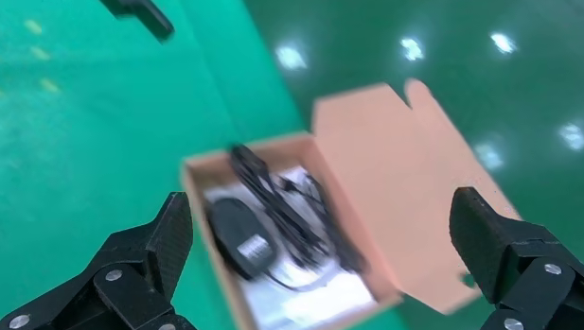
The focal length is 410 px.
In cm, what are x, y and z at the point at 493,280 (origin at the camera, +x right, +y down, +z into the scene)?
(5.9, 3.4, 11.9)

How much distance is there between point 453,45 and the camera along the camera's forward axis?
33.53 inches

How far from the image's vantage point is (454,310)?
0.534 meters

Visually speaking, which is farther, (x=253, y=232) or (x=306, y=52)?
(x=306, y=52)

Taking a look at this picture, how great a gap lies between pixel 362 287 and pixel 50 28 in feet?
1.861

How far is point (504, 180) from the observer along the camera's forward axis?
0.673 metres

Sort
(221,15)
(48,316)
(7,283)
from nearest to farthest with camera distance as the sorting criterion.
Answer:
(48,316) → (7,283) → (221,15)

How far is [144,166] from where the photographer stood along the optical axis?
524 mm

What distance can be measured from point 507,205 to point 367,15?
1.610 feet

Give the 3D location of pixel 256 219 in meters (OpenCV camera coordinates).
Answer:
(-0.040, 0.064, 0.476)

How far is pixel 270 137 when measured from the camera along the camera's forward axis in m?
0.613

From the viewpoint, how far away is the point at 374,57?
0.796 meters

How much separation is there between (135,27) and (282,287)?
466 mm

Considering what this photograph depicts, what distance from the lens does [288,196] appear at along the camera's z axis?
529mm

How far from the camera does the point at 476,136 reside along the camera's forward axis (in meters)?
0.709

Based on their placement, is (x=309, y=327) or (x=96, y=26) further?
(x=96, y=26)

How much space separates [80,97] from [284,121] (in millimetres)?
285

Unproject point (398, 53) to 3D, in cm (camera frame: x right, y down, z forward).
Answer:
(21.1, -22.0, 82.0)

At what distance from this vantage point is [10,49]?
0.564 meters

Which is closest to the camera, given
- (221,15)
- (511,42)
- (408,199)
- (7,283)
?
(7,283)

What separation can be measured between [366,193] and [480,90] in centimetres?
41.7

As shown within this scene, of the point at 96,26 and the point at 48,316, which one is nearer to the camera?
the point at 48,316

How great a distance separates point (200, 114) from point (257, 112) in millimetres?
89
